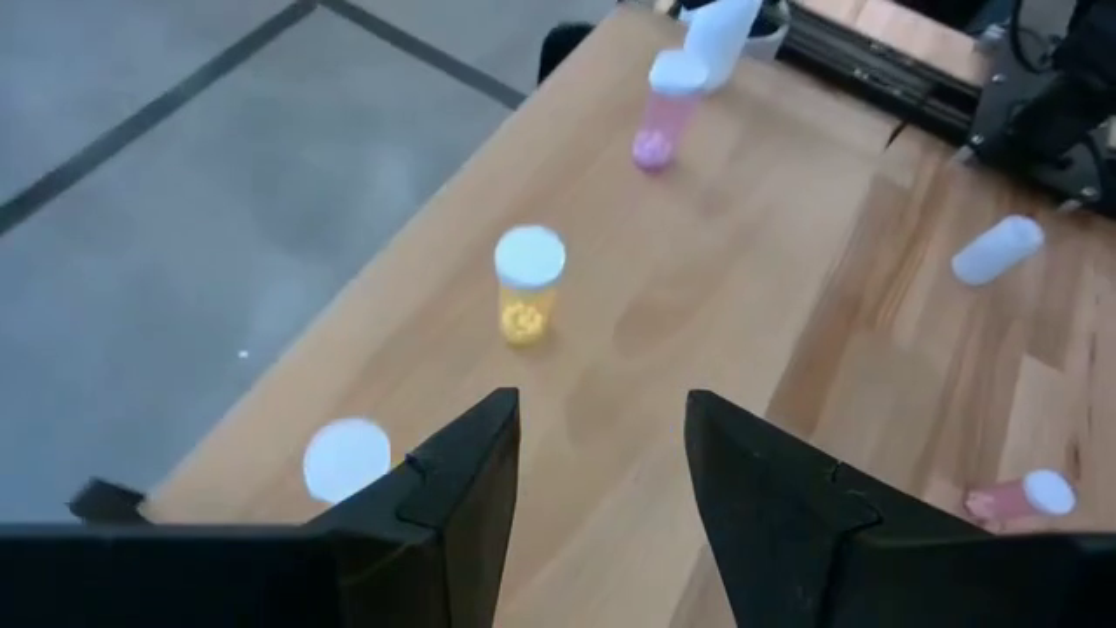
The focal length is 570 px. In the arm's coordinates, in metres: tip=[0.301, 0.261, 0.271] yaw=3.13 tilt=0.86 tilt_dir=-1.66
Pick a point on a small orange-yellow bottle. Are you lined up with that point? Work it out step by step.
Small orange-yellow bottle: pixel (529, 246)
Going straight down, the gripper lands at: (560, 527)
Gap right in the picture: about -0.017 m
Gap up in the picture: about 0.091 m
Picture right, in the arm's axes = (cos(yaw), sin(yaw)) = (cos(3.13), sin(3.13)) = (-1.000, 0.012)
Picture up, in the arm's axes = (-sin(yaw), cos(yaw)) = (-0.012, -1.000)
Move = gap right * picture right + gap up * picture up = -0.017 * (-1.000, 0.012) + 0.091 * (-0.012, -1.000) = (0.016, -0.091) m
Target = tip + move = (0.301, 0.261) + (0.016, -0.091) = (0.317, 0.170) m
Distance to move = sqrt(0.016^2 + (-0.091)^2) = 0.092 m
Lined up (within 0.02 m)? 0.092 >= 0.02, so no
